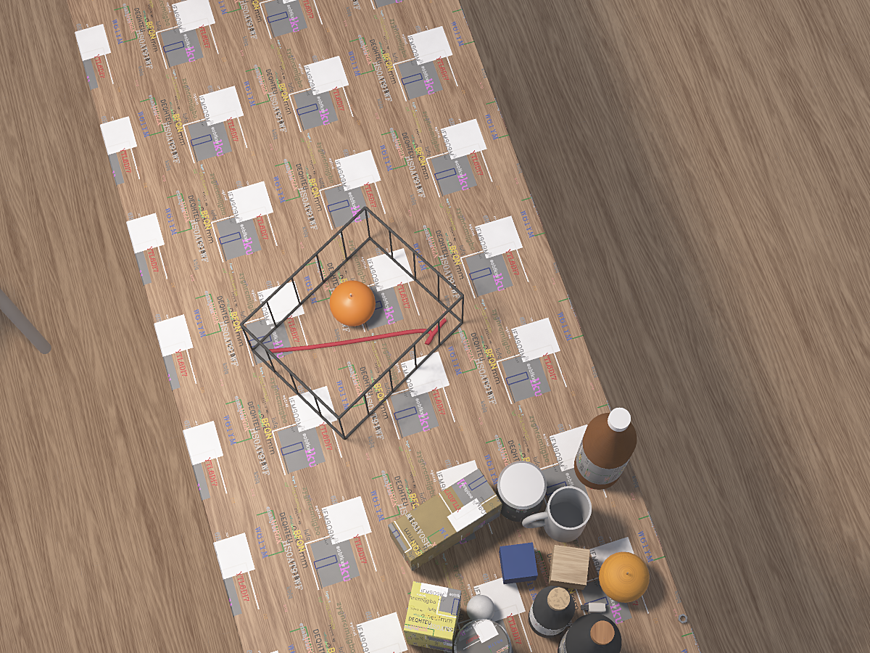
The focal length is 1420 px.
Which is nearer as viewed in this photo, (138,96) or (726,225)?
(138,96)

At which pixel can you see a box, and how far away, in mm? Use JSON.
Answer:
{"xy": [445, 519], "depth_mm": 2114}

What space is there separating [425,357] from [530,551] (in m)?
0.361

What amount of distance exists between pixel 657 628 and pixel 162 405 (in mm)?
1408

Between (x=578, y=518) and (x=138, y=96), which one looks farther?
(x=138, y=96)

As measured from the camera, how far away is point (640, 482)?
309.7cm

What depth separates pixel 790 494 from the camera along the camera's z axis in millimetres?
3086

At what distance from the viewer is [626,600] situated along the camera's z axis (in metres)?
2.127

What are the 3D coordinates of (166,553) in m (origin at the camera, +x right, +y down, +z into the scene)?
(-0.579, 0.490, 3.059)

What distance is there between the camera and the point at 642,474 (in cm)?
310.3

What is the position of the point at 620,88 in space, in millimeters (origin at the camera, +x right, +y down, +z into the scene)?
(445, -570, 3396)

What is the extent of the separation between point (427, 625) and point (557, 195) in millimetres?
1547

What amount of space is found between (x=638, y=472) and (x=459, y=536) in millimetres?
1031

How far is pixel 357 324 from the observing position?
7.484ft

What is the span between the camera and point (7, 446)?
3.136 m

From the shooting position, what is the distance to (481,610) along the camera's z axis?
2.128 metres

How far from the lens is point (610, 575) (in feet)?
6.959
